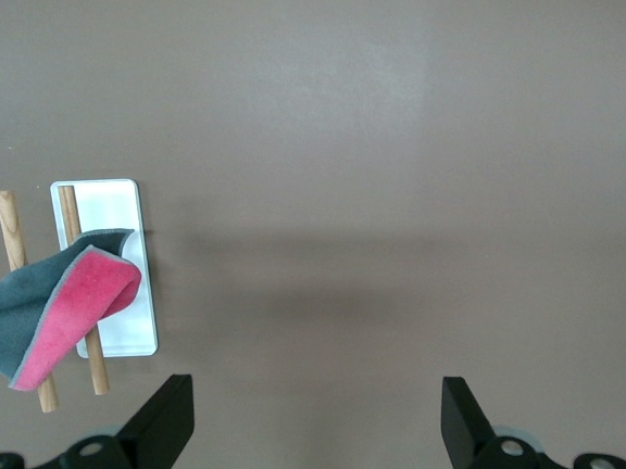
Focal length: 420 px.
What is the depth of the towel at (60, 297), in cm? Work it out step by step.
Actual size ≈ 8.6 cm
Edges: (31, 264), (89, 329)
Size in pixels = √((89 - 31)² + (329 - 264)²) = 87 px
Depth = focal length × actual size / size in pixels = 420 × 8.6 / 87 = 41.5 cm
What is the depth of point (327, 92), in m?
0.52
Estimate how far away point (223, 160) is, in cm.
52.9
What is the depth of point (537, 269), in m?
0.57
